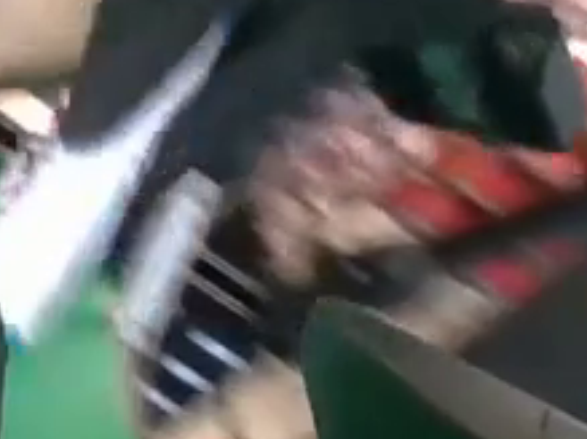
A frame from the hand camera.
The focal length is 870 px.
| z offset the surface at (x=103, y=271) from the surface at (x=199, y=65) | 54.8 centimeters |
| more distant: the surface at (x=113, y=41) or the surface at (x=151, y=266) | the surface at (x=151, y=266) |
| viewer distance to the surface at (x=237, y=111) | 17.2 centimeters |
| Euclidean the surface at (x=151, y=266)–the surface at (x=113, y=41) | 55.3 centimeters |
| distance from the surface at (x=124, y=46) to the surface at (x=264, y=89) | 2.9 centimeters |
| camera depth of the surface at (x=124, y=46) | 16.1 centimeters |
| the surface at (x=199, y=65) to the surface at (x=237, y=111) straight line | 1.3 centimeters |
